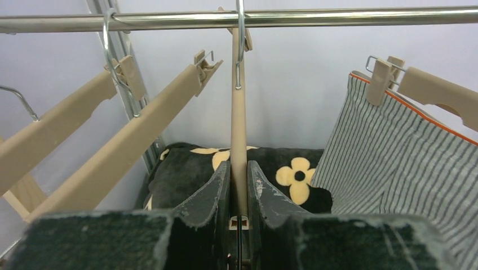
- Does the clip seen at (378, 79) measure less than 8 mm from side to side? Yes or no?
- No.
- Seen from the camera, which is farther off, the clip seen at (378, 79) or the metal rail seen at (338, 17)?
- The clip.
